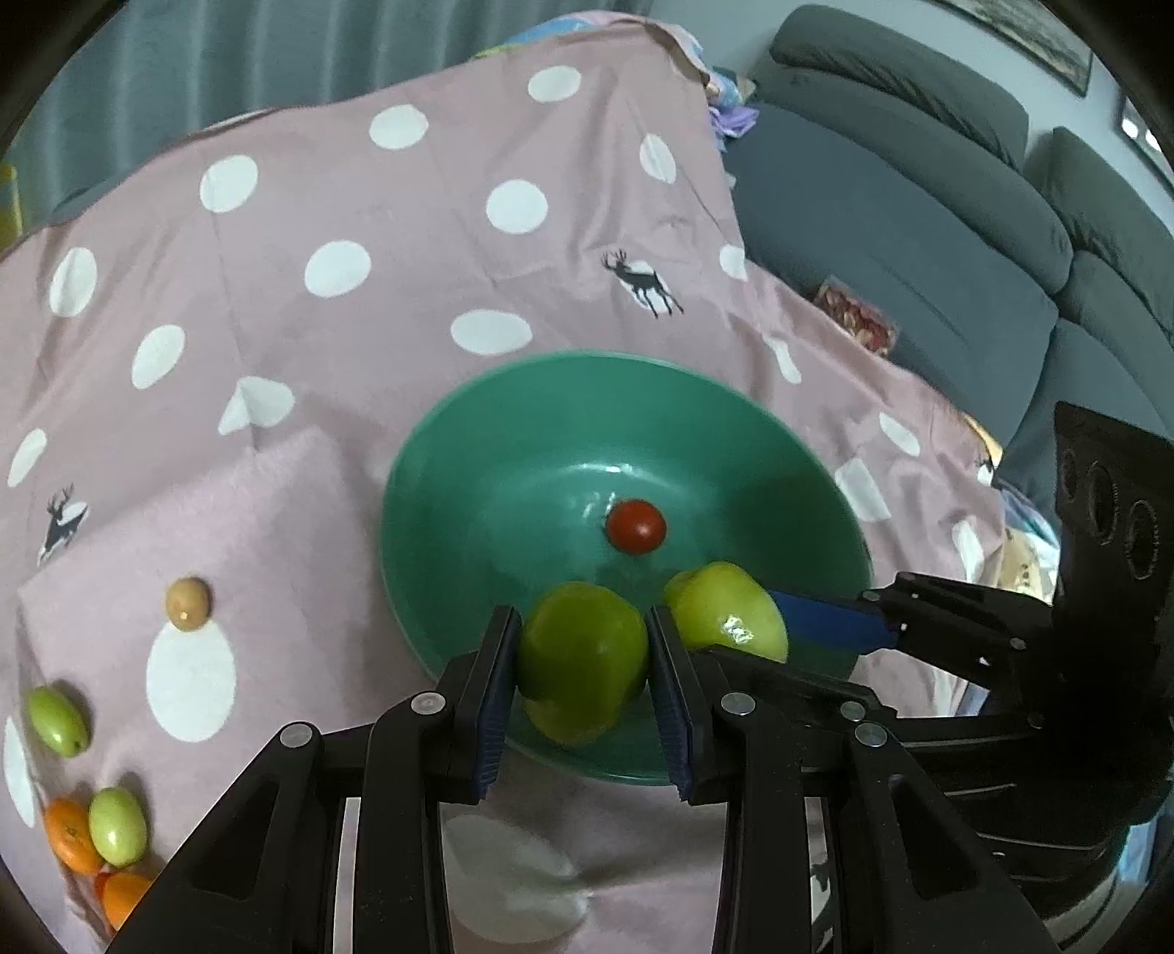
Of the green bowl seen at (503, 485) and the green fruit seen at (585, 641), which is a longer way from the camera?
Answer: Between the green bowl seen at (503, 485) and the green fruit seen at (585, 641), the object deeper in the scene is the green bowl.
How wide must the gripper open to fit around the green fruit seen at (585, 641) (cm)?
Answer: The breadth of the green fruit seen at (585, 641) is about 3.0 centimetres.
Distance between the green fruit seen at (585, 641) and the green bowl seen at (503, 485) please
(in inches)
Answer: The straight-line distance between the green fruit seen at (585, 641) and the green bowl seen at (503, 485) is 6.2 inches.
